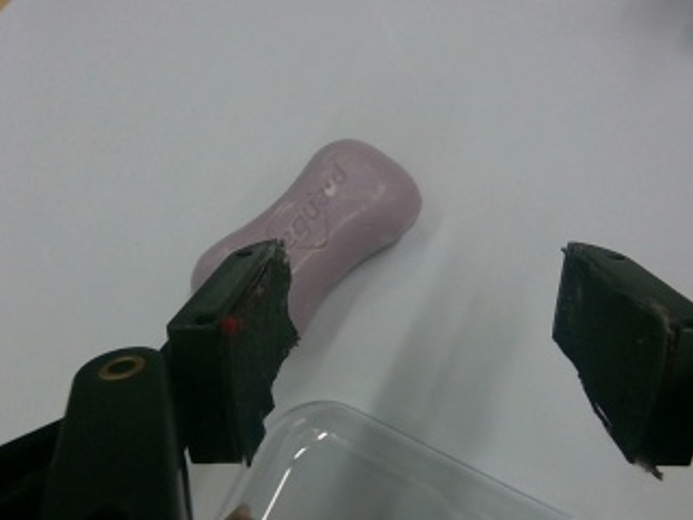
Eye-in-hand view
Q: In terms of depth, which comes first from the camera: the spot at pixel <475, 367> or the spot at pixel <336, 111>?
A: the spot at pixel <475, 367>
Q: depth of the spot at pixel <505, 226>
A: 19.3 centimeters
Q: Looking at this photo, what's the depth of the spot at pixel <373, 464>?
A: 16.7 centimeters
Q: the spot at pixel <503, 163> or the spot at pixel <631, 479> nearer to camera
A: the spot at pixel <631, 479>
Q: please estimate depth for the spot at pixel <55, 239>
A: 22.6 centimeters
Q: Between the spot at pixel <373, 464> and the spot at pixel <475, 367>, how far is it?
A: 5.2 centimeters
